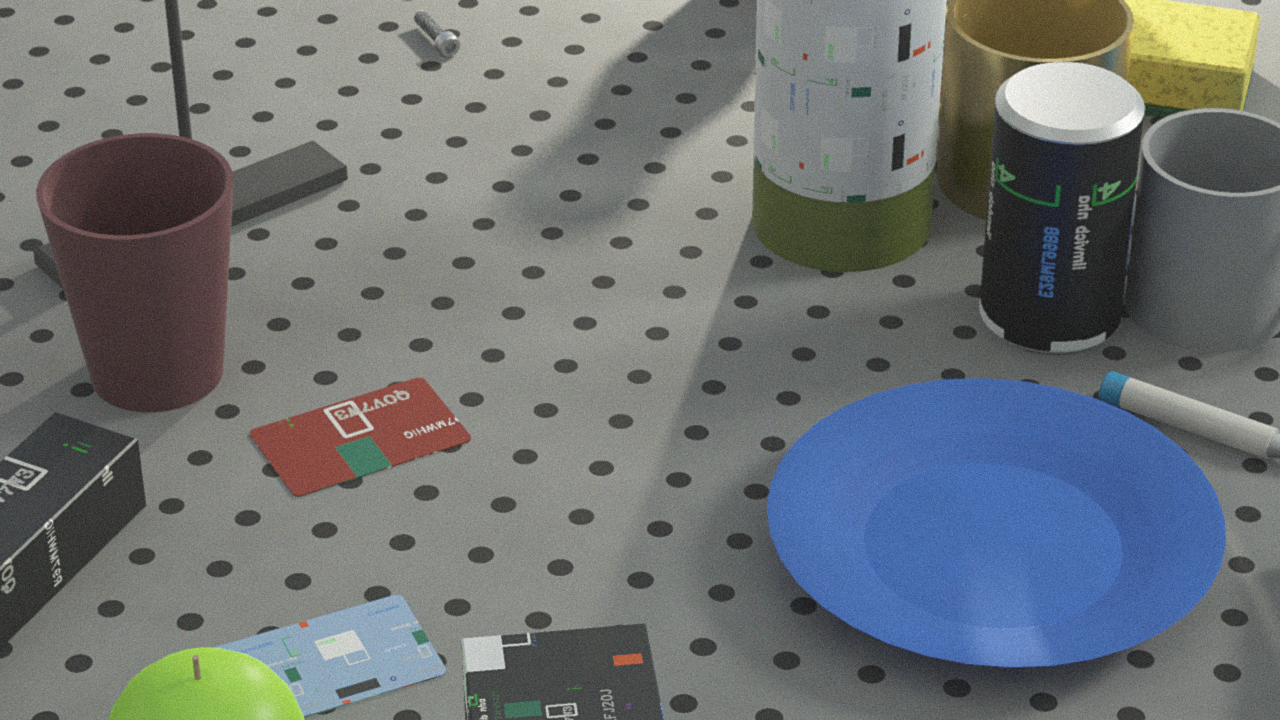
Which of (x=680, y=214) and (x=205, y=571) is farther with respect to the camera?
(x=680, y=214)

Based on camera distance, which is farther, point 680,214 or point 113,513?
point 680,214

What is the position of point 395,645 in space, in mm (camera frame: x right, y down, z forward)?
(-100, 116, 1231)

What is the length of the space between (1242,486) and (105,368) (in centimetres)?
50.4

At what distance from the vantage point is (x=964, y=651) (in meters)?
1.204

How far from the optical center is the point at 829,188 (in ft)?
4.666

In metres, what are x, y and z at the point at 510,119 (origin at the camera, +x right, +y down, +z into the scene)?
(-0.067, -0.124, 1.562)

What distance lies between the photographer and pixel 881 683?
121.3 cm

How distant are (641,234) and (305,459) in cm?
23.2

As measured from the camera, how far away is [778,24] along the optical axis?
138.9 cm

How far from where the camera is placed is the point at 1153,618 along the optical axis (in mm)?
1219

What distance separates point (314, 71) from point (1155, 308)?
477mm

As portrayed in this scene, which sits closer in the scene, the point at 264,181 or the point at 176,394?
the point at 176,394

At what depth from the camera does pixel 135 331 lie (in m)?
1.326

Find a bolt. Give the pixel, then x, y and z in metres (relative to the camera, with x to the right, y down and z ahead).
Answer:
(438, 35), at (-0.107, -0.173, 1.610)

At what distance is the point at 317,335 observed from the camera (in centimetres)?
140.8

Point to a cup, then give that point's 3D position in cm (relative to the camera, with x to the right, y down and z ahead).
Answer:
[144, 281], at (-21.4, -3.4, 130.7)

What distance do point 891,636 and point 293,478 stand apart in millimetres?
282

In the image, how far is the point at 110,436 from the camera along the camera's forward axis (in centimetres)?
128.4
